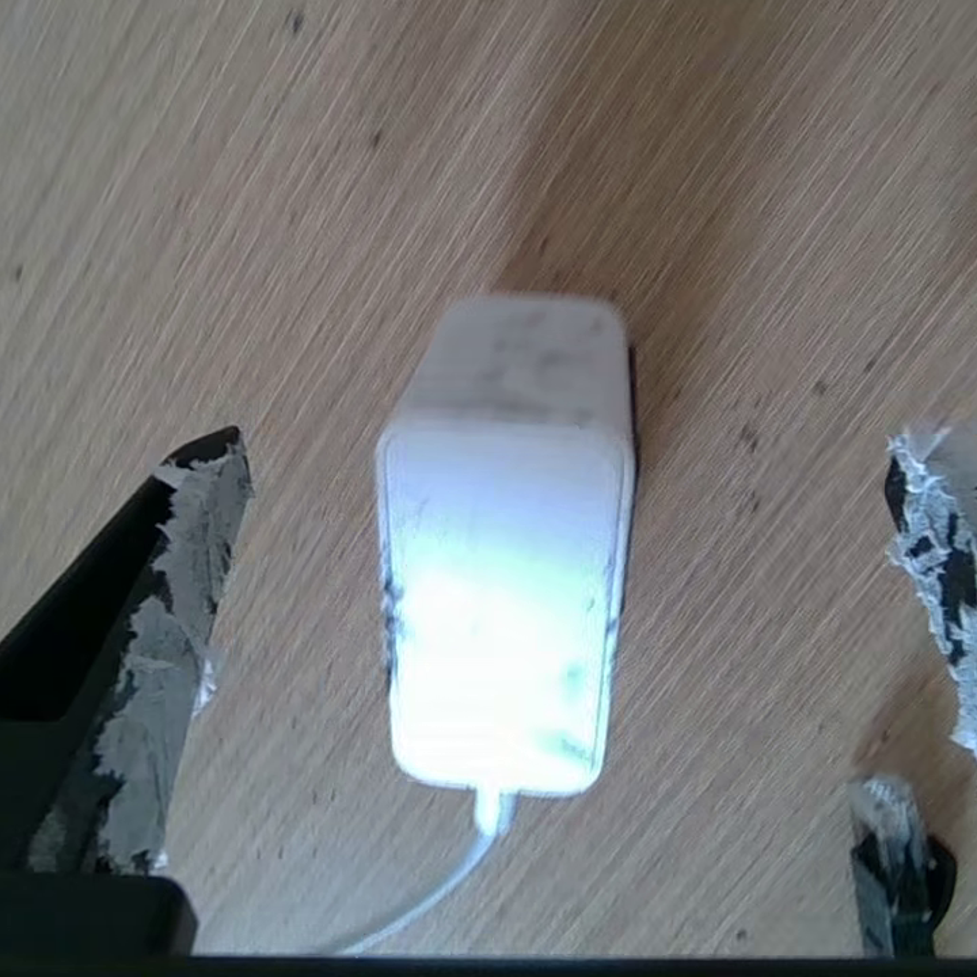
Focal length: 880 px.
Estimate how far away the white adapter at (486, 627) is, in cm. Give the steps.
Actual span ≈ 2.8 cm
Opposite edges: (383, 618), (617, 640)
Span in the image = √((617 - 383)² + (640 - 618)²) = 235 px
Distance from the camera = focal length · actual span / span in the image = 880 · 2.8 / 235 = 10.5 cm
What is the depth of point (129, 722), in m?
0.08
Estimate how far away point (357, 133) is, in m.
0.15
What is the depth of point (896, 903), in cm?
15.4
